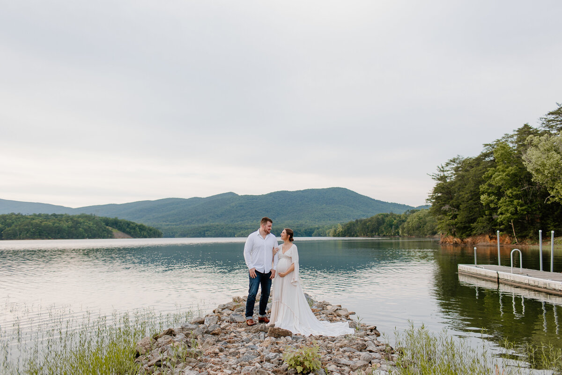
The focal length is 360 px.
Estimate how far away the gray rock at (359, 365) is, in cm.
739.5
